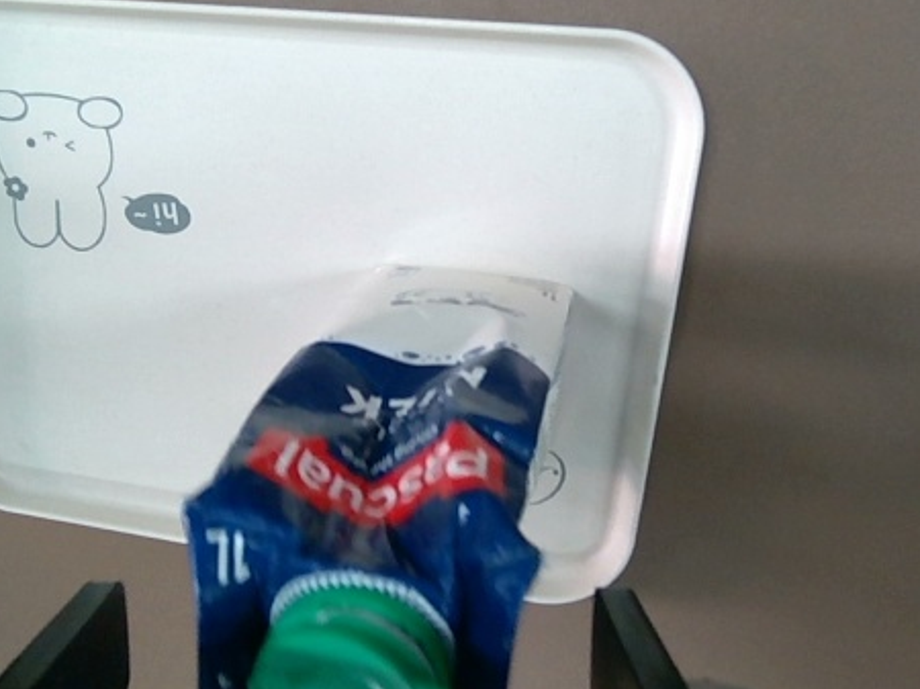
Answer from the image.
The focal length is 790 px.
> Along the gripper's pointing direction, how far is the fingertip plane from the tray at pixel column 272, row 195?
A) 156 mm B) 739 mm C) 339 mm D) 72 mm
A) 156 mm
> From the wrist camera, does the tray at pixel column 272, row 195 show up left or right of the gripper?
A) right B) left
B) left
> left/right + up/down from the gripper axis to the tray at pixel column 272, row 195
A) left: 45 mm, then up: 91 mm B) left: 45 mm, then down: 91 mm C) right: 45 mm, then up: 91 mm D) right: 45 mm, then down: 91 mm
A) left: 45 mm, then up: 91 mm
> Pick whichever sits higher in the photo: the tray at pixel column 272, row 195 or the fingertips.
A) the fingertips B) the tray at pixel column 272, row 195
B) the tray at pixel column 272, row 195
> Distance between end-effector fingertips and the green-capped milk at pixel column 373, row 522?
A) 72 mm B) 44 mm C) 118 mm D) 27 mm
B) 44 mm
